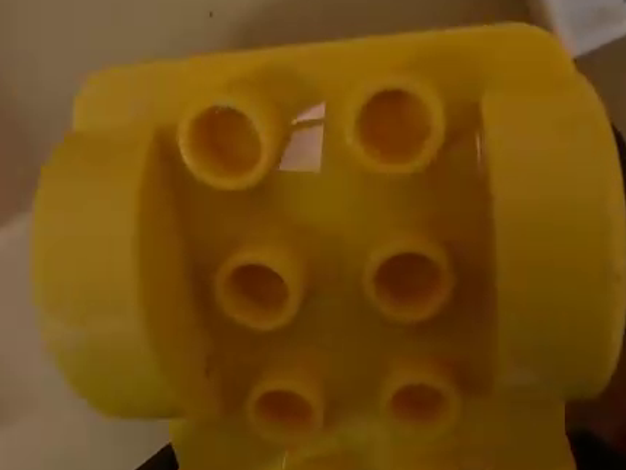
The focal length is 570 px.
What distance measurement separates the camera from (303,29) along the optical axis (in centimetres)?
7.5

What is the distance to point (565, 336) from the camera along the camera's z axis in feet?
0.17

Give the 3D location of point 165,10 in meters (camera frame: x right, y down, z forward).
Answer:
(-0.019, -0.029, 0.077)

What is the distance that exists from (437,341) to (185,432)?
0.03m

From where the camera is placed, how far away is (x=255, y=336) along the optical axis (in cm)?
6.6

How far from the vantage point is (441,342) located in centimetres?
6.2

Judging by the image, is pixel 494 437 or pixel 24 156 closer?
pixel 494 437

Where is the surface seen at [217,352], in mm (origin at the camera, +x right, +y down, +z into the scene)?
(-11, 14, 67)

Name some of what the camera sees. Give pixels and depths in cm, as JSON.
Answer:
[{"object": "yellow block", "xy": [331, 221], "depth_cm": 6.0}]

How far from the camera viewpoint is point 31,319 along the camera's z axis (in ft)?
0.32

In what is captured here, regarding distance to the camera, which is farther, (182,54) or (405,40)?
(182,54)

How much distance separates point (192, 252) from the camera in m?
0.06

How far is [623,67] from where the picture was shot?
7.0 cm

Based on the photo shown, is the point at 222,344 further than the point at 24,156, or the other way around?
the point at 24,156

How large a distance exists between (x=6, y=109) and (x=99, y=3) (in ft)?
0.07

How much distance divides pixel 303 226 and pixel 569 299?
0.03 meters

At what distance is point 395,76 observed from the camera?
0.176 ft
